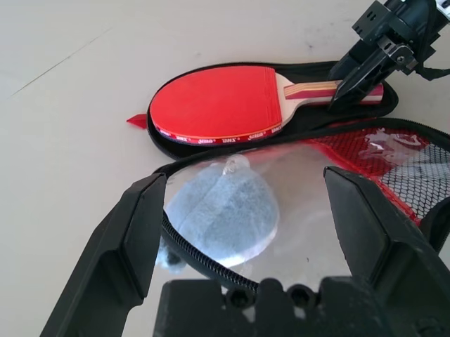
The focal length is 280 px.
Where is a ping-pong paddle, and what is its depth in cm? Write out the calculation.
Position in the image: (240, 103)
Endpoints: (149, 112), (332, 95)
Size in the image = √((332 − 149)² + (112 − 95)²) = 184 px
True size ≈ 20.3 cm
Depth = focal length × true size ÷ size in the image = 280 × 20.3 ÷ 184 = 30.9 cm
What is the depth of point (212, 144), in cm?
28.3
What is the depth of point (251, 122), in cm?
28.9
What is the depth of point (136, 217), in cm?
8.8
